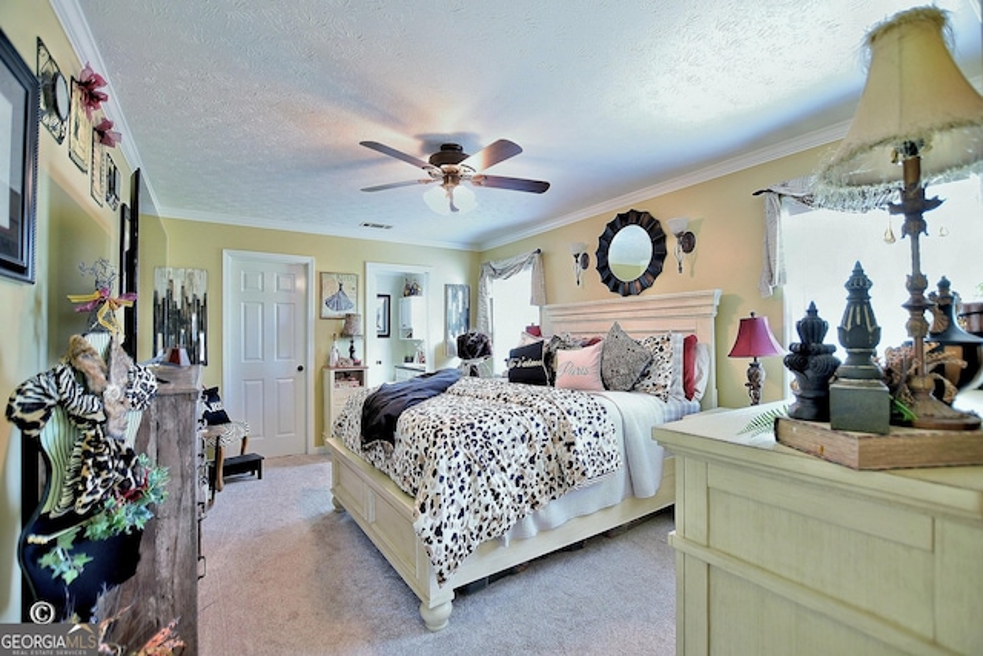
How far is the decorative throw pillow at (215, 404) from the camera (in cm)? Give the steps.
Opposite edges: (205, 388), (219, 425)
Actual span ≈ 33.1 cm
Span in the image = √((219 - 205)² + (425 - 388)²) = 40 px
Focal length ≈ 430 px
Distance = focal length × actual span / span in the image = 430 × 33.1 / 40 = 355.8 cm
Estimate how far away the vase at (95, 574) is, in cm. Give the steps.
Opposite edges: (19, 557), (140, 557)
Actual span ≈ 31.6 cm
Span in the image = 140 - 19 = 121 px
Distance = focal length × actual span / span in the image = 430 × 31.6 / 121 = 112.3 cm
